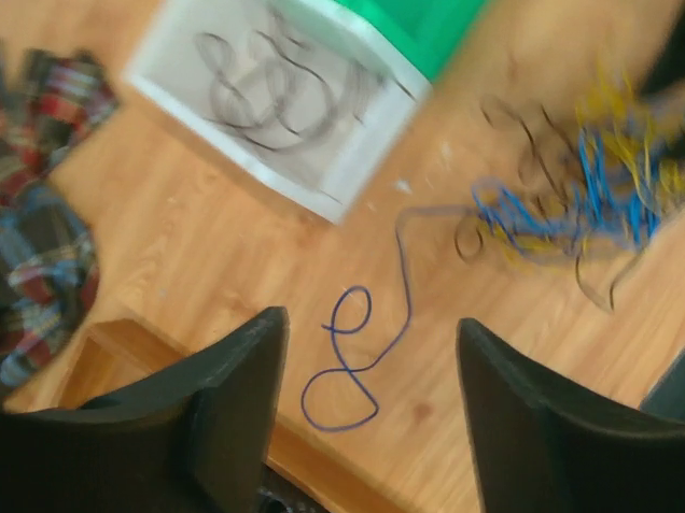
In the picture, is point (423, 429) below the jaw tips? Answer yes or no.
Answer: Yes
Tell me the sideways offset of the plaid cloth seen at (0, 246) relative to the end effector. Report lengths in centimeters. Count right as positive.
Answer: -34.7
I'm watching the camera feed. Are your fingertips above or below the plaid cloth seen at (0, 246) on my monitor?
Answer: Below
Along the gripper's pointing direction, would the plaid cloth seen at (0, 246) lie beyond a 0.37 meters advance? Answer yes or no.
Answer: No
